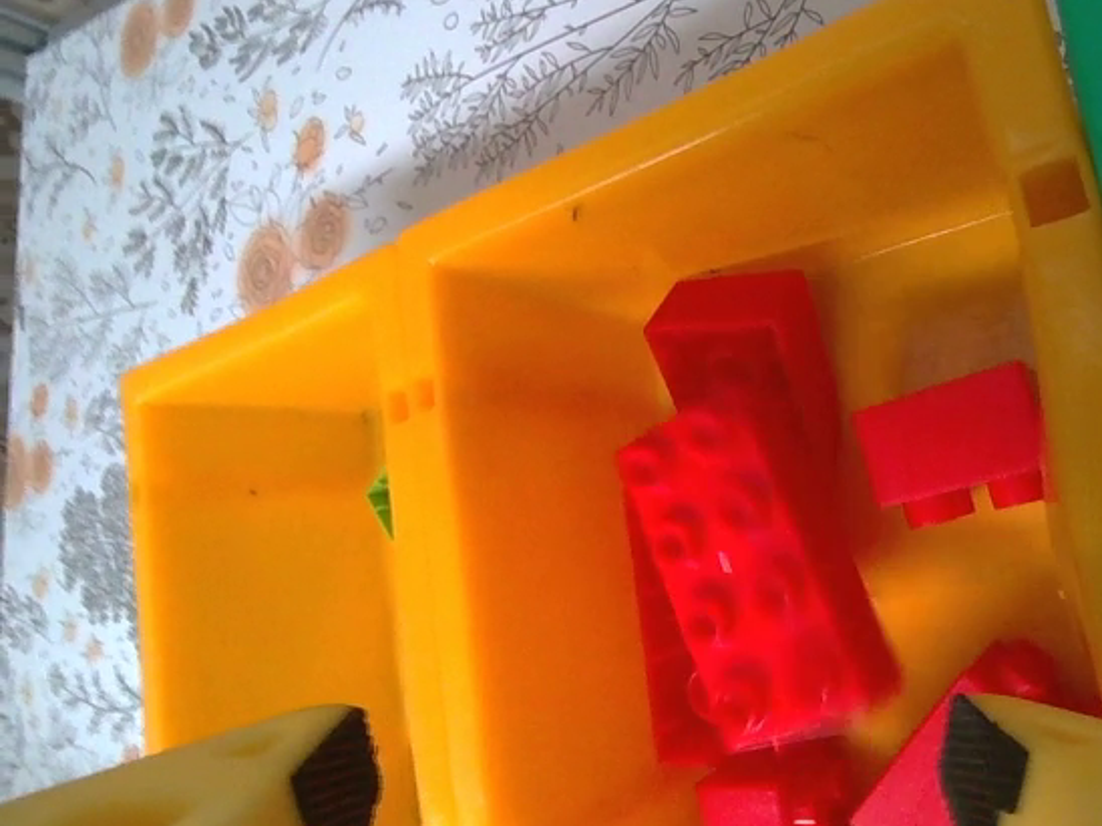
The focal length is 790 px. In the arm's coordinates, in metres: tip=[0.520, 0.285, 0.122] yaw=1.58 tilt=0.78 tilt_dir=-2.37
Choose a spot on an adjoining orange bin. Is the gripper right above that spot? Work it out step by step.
Adjoining orange bin: pixel (895, 157)
Spot straight below the gripper: (843, 655)
Error right in the image ≈ 0.018 m
Error up in the image ≈ 0.086 m
Image right, in the arm's axes = (cos(yaw), sin(yaw)) = (cos(1.58), sin(1.58)) = (-0.009, 1.000)
Image up, in the arm's axes = (-sin(yaw), cos(yaw)) = (-1.000, -0.009)
Move = error right · image right + error up · image up = 0.018 · (-0.009, 1.000) + 0.086 · (-1.000, -0.009) = (-0.086, 0.017) m
Goal = tip + move = (0.520, 0.285) + (-0.086, 0.017) = (0.434, 0.302) m
Length of the move = √((-0.086)² + 0.017²) = 0.088 m
Lined up (within 0.02 m)? 0.088 ≥ 0.02, so no
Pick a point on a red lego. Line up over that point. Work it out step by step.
Red lego: pixel (946, 439)
Spot straight below the gripper: (843, 655)
Error right in the image ≈ 0.018 m
Error up in the image ≈ 0.039 m
Image right, in the arm's axes = (cos(yaw), sin(yaw)) = (cos(1.58), sin(1.58)) = (-0.009, 1.000)
Image up, in the arm's axes = (-sin(yaw), cos(yaw)) = (-1.000, -0.009)
Move = error right · image right + error up · image up = 0.018 · (-0.009, 1.000) + 0.039 · (-1.000, -0.009) = (-0.039, 0.018) m
Goal = tip + move = (0.520, 0.285) + (-0.039, 0.018) = (0.481, 0.303) m
Length of the move = √((-0.039)² + 0.018²) = 0.043 m
Lined up before moving (within 0.02 m)? 0.043 ≥ 0.02, so no
